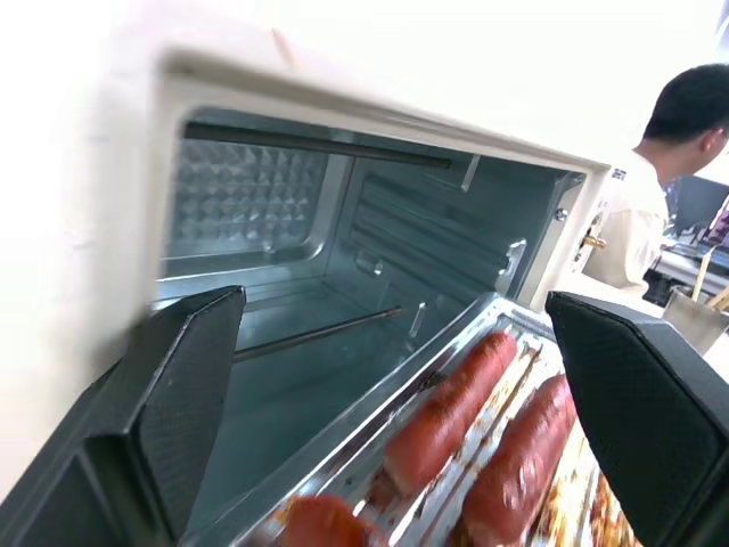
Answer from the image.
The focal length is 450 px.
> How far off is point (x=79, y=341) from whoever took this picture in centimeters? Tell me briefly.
The camera is 8.0 centimeters from point (x=79, y=341).
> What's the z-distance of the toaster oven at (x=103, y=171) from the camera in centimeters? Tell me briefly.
The depth is 7.4 centimeters.
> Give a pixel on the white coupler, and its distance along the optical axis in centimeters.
I can't find the white coupler in this picture.
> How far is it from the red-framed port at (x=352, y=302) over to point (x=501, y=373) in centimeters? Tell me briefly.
This photo doesn't show any red-framed port.
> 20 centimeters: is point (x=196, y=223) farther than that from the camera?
Yes.
